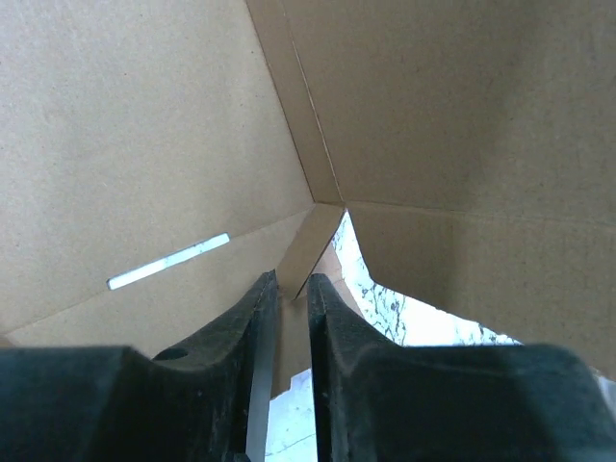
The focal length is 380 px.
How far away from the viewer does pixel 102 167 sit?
5.62 inches

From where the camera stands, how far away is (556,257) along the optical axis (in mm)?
73

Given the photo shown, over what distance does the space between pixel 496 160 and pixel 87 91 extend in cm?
14.2

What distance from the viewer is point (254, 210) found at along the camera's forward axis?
0.520ft

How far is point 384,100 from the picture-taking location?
0.324 feet

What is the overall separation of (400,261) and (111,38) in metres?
0.134

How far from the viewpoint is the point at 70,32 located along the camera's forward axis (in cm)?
13.8

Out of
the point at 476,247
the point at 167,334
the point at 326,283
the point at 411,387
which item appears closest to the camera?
the point at 411,387

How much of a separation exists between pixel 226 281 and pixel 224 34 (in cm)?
10.0

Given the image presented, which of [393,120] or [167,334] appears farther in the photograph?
[167,334]

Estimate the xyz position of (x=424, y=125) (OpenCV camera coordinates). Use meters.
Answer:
(0.027, -0.025, 0.090)

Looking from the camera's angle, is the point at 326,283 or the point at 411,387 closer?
the point at 411,387

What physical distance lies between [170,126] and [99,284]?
6.7cm

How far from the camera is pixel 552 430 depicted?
30mm

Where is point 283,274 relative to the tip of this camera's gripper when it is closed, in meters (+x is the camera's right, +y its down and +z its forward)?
(-0.004, 0.000, 0.012)

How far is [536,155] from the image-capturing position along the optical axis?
0.228 feet

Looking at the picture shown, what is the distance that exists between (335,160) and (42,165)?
0.352 ft

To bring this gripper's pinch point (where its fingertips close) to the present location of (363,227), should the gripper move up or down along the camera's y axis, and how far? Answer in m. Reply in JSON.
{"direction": "up", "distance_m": 0.020}

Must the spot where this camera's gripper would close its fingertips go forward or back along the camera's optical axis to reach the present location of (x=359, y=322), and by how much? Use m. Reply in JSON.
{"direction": "back", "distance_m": 0.056}

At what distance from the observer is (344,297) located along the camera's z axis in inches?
6.75

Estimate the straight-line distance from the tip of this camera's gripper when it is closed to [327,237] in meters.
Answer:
0.022

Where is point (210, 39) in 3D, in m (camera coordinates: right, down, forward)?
(-0.040, -0.077, 0.151)

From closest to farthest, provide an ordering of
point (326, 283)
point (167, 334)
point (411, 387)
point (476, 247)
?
point (411, 387) < point (476, 247) < point (326, 283) < point (167, 334)

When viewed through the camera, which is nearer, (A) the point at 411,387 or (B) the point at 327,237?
(A) the point at 411,387

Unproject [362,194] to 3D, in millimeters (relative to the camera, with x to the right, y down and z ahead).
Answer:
(18, -13, 129)

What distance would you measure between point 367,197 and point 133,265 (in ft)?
0.305

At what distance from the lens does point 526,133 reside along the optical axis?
0.228 ft
